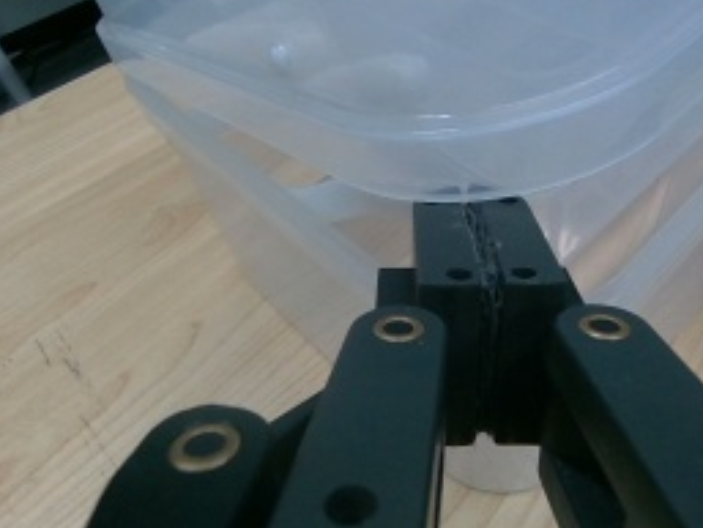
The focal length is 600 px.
Camera-to-point (526, 381) range?
Options: 3 in | 2 in
=> 3 in
What's the distance from my viewpoint to point (526, 340)?
Options: 5 in | 3 in
=> 3 in
How far away from the viewer does point (414, 326) sit?
Options: 3 in | 6 in
=> 3 in
How far away does point (4, 354) sit from the point where this was shot?
Options: 11 in | 17 in
=> 11 in
Camera-to-point (61, 384) range?
Options: 42 in | 20 in | 10 in | 86 in
=> 10 in
Find the depth of point (597, 329).
Options: 3 in | 18 in | 10 in | 5 in
=> 3 in
